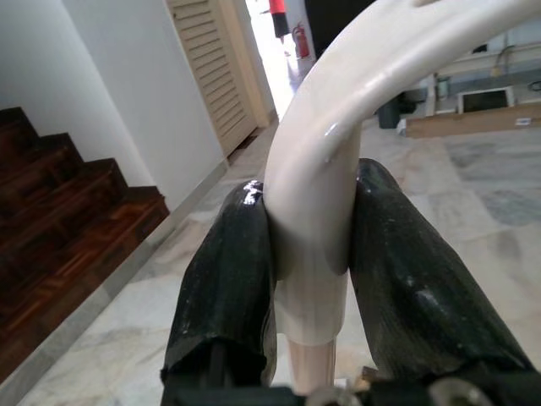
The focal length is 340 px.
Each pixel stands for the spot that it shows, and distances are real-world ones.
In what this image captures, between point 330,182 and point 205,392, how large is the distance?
6.0 cm

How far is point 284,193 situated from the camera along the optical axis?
7.1 centimetres

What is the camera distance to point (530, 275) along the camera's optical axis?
91.4 cm

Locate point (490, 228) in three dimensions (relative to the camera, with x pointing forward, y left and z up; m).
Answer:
(1.068, -0.690, -0.098)

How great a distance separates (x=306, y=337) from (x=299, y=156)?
2.62 inches

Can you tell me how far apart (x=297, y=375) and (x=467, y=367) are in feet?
0.213

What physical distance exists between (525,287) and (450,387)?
1.051 m

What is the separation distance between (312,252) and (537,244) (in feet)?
3.871

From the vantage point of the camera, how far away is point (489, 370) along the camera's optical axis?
71mm

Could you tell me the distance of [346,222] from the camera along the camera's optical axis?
75 mm

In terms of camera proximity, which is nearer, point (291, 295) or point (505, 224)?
point (291, 295)

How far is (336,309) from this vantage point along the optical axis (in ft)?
0.331

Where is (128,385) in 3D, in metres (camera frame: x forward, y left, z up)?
(0.959, 0.402, -0.530)

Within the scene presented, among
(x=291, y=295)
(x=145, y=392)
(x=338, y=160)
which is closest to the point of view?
(x=338, y=160)

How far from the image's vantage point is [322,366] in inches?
4.64

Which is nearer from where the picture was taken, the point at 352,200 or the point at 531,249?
the point at 352,200

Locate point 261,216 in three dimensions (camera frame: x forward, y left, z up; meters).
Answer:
(0.073, 0.002, -0.004)

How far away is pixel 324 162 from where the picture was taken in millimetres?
64

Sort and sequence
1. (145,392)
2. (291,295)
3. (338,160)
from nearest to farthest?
1. (338,160)
2. (291,295)
3. (145,392)

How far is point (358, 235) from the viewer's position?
2.88 inches

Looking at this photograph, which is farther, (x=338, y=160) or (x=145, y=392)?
(x=145, y=392)

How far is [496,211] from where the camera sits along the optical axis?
1.126m
